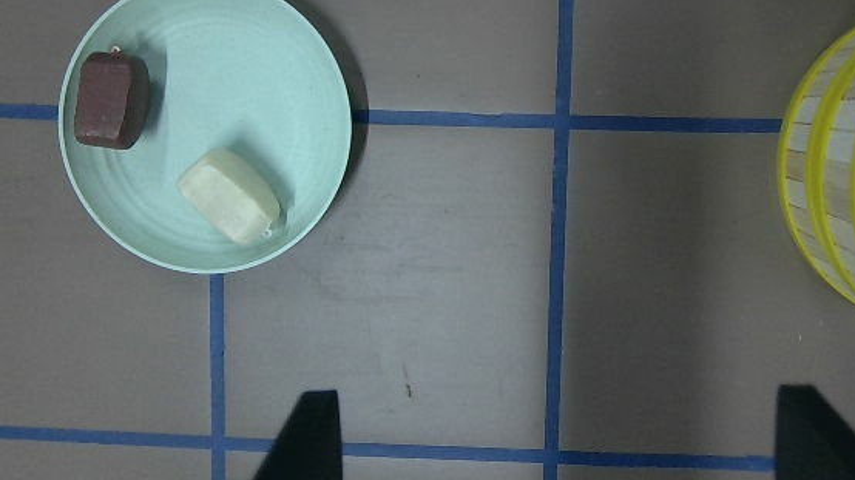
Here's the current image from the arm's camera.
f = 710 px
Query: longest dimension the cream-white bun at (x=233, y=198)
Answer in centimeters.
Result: 7
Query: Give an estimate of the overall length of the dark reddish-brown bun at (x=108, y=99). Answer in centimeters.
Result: 6
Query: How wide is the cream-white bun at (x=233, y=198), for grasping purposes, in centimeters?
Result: 4
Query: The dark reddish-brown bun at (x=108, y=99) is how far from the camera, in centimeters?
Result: 46
